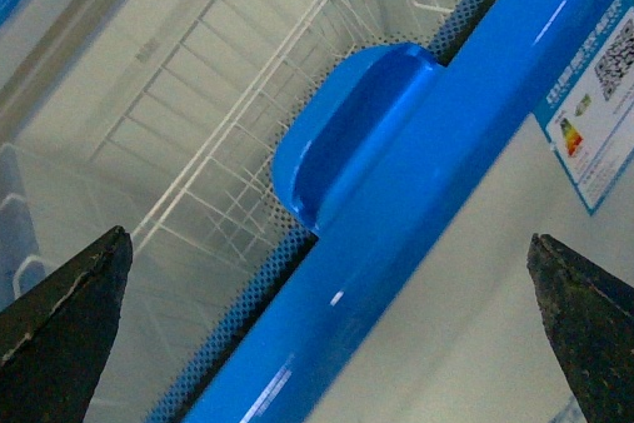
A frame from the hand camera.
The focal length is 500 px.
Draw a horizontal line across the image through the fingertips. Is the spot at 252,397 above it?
no
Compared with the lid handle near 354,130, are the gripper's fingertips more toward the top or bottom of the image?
bottom
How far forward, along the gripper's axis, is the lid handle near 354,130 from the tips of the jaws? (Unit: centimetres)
8.4 cm
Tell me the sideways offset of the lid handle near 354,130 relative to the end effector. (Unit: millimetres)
17 mm to the right
